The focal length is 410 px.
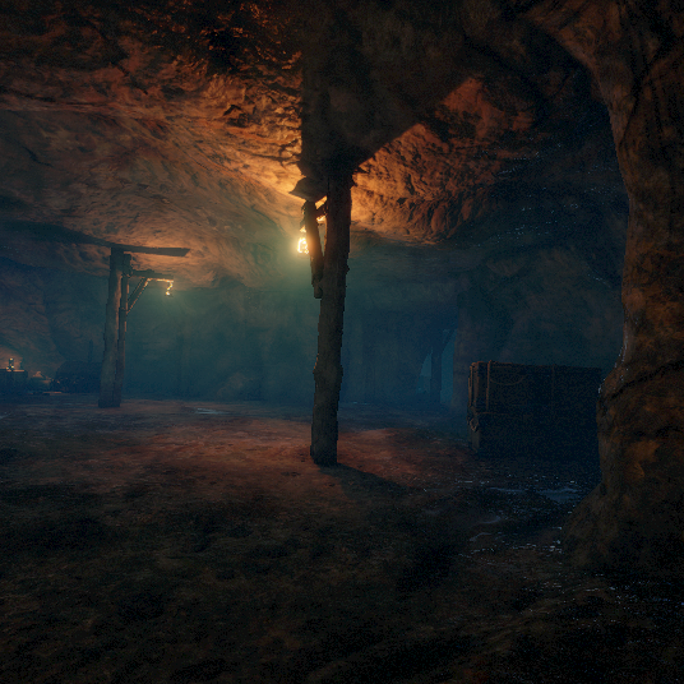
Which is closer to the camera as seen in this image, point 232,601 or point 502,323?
point 232,601

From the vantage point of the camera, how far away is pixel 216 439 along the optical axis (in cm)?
743

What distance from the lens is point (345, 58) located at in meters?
4.91

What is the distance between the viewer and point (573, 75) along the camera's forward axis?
4.66 m

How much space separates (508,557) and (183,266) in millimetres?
14523

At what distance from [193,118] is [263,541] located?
5.54 metres

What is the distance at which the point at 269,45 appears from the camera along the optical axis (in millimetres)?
4735

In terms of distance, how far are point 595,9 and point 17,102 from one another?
675 centimetres

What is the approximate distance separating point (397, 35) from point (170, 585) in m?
5.46

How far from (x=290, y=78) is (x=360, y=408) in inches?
479

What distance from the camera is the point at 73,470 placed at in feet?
16.6

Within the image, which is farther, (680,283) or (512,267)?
(512,267)

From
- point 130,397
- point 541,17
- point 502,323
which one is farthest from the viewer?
point 130,397

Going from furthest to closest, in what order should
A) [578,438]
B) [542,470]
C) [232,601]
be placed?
[578,438], [542,470], [232,601]

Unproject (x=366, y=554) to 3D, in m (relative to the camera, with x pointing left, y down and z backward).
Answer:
(-0.19, 1.63, -3.04)

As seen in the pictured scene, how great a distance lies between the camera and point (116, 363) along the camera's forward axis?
1229 cm

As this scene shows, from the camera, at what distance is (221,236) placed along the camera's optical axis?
1274 cm

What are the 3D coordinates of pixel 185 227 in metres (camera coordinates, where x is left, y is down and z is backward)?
(4.48, -3.26, -12.02)

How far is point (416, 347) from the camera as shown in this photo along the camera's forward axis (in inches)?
829

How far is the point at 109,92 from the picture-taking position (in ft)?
17.8

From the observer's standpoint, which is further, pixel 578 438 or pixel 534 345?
pixel 534 345

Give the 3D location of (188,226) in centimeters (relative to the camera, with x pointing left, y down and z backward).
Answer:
(435, -326, -1188)

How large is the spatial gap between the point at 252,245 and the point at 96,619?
11908 mm
